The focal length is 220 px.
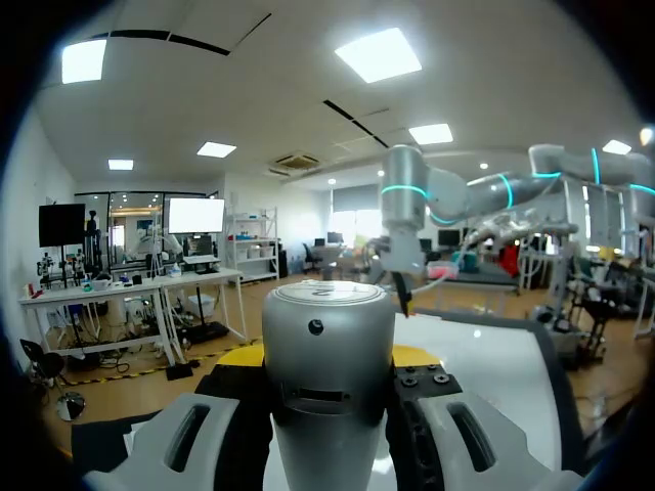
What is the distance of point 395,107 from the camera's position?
2.15m

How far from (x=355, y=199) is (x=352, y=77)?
4.10m

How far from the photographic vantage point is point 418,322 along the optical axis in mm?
682

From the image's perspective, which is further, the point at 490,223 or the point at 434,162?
the point at 434,162

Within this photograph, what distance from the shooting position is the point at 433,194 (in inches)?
16.90

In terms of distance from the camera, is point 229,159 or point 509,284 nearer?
point 509,284

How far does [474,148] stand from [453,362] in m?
3.94

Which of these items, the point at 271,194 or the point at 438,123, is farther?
the point at 271,194

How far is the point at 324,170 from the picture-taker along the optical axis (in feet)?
15.41

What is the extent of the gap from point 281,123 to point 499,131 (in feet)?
10.51

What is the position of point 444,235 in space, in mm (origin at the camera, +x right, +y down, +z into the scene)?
(2514, -386, 4403)

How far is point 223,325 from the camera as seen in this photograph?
2194 mm

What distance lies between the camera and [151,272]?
1.98 metres

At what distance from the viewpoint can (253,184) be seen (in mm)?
4896

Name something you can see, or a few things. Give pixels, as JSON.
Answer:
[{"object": "probe", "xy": [330, 378]}]

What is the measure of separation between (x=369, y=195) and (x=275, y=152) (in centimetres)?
276.0

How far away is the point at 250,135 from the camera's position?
2.81 m

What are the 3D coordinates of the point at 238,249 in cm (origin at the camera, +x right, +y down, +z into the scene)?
(-204.5, -8.5, 444.3)
